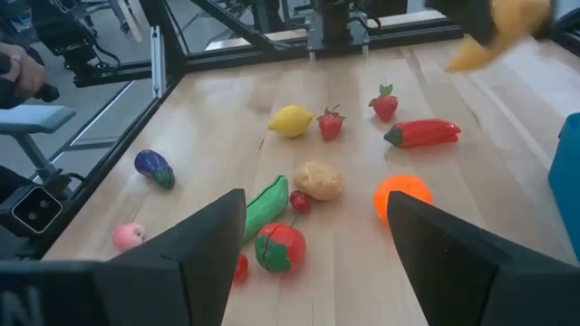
Laying a cloth over one half of the frame, right or left, which half leaves the strawberry near (385, 101) uncovered?
(A) left
(B) right
A

Pushing the tomato near (279, 246) in a straight line until it touches the purple eggplant: which way does the tomato near (279, 246) travel in the camera's view, right or left?
(A) right
(B) left
B

To centre the pink peach in the frame, would a right or left pan of the camera help?
(A) left
(B) right
A

If the purple eggplant and the green pea pod got mixed up and traded places, where would the purple eggplant sit relative to the green pea pod afterward, left or right?
(A) left
(B) right
B

Where should a robot be, right or left of the pink peach, to pull it away from the side edge of the picture it's nearest?
(A) left
(B) right
B

Counting objects from the left edge of the photo, would the green pea pod be counted before the strawberry near (385, 101)?
(A) yes
(B) no
A

